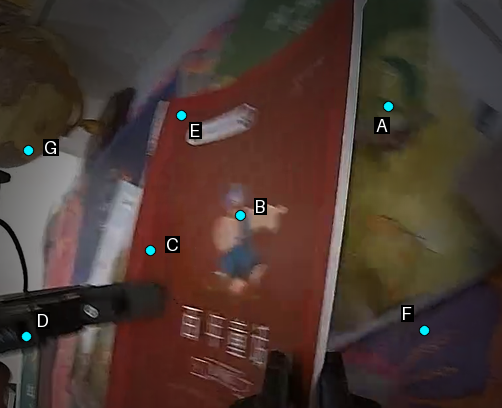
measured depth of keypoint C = 218 millimeters
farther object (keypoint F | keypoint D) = keypoint D
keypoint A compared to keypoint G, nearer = keypoint A
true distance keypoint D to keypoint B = 113 millimeters
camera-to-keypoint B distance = 179 millimeters
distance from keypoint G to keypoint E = 319 millimeters
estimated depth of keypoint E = 242 millimeters
